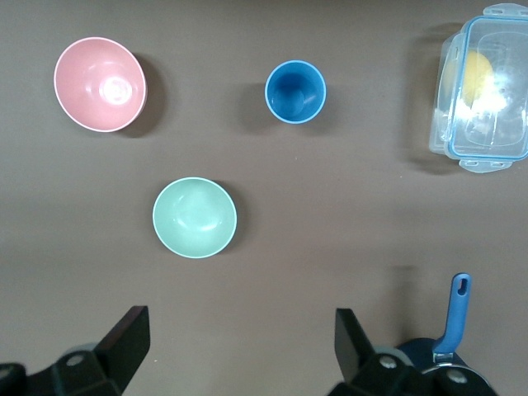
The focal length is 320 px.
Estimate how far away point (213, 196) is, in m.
0.554
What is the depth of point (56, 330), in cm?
60.3
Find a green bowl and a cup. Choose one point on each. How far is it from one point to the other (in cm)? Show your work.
Green bowl: pixel (195, 212), depth ~ 56.4 cm
Cup: pixel (295, 87), depth ~ 51.7 cm
Difference in the image plane ~ 26.9 cm
Depth difference = 56.4 - 51.7 = 4.7 cm
Straight-line distance = sqrt(difference in the image plane**2 + depth difference**2) = sqrt(26.9**2 + 4.7**2) = 27.3 cm
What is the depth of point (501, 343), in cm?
62.6
